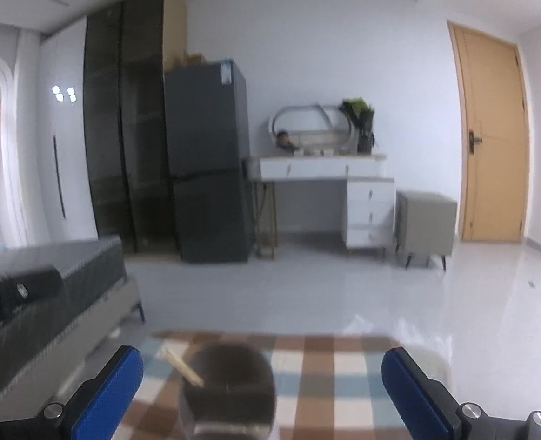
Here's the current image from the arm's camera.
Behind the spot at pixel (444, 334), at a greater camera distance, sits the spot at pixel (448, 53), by 89 cm.
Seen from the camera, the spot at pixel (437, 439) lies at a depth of 5 cm.
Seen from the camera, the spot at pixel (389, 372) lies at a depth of 9 cm.
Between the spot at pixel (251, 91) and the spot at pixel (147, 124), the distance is 86 cm.
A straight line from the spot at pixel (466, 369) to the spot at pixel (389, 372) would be 109 cm long.
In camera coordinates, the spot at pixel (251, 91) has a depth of 220 cm.
